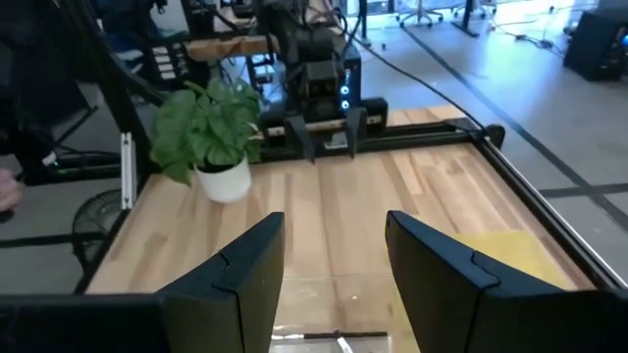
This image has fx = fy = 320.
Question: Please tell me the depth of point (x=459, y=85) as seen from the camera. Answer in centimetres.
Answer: I'd estimate 300.2 centimetres.

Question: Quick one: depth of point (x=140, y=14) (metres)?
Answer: About 1.591 metres.

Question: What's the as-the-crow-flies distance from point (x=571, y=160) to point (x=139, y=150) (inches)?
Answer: Straight line: 94.3 inches.

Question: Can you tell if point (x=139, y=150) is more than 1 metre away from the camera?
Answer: No.

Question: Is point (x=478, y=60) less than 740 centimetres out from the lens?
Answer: Yes.

